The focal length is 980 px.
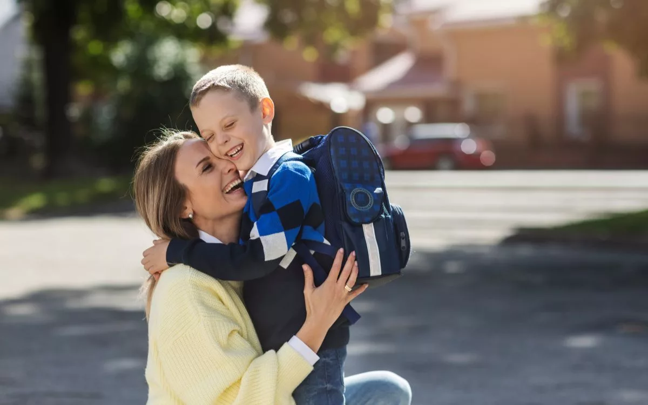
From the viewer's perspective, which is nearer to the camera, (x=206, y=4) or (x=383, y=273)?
(x=383, y=273)

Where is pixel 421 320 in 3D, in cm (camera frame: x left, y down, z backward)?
(-82, 99, -820)

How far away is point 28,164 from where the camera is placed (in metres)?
33.1

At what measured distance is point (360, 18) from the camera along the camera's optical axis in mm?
22656

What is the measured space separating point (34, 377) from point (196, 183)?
414 centimetres

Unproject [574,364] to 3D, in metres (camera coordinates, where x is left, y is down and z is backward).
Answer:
(-1.66, 1.07, -6.45)

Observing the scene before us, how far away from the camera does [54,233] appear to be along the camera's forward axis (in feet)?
54.3

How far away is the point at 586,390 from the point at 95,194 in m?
18.9

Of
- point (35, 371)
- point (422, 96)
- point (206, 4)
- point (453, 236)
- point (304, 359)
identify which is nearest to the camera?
point (304, 359)

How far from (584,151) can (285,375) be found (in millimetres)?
33753

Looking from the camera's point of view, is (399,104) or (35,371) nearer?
(35,371)

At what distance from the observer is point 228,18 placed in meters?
29.0

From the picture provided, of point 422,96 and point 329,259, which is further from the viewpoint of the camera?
point 422,96

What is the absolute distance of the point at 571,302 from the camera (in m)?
8.86

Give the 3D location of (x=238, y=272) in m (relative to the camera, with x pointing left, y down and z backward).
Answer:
(0.22, 0.18, -2.57)

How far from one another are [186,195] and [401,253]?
0.62 metres

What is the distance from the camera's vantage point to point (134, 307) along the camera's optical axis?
906 cm

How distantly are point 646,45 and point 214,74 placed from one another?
12.0m

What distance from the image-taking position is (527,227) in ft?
48.7

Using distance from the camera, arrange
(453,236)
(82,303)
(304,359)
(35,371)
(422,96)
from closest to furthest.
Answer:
(304,359) < (35,371) < (82,303) < (453,236) < (422,96)

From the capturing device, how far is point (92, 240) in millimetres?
15156

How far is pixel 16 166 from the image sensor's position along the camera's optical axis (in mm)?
32250

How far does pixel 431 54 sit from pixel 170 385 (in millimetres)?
43243
